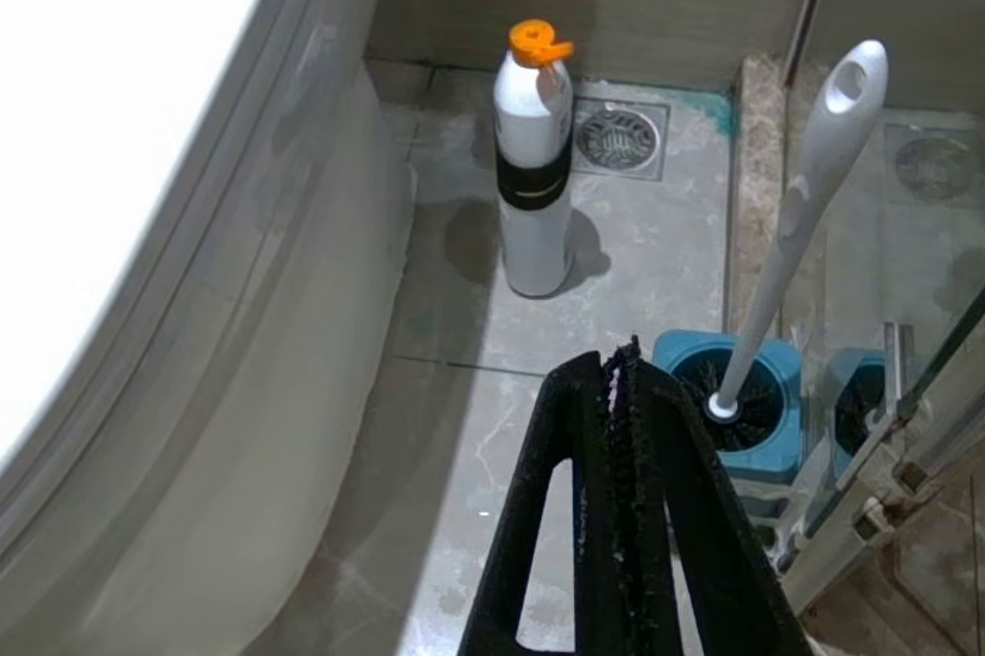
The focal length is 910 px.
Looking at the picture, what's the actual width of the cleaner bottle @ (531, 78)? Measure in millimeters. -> 55 millimeters
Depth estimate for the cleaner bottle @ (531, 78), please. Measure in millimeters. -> 613 millimeters
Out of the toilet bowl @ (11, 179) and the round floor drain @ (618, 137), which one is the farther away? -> The round floor drain
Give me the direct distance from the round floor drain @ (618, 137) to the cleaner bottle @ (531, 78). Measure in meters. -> 0.297 meters
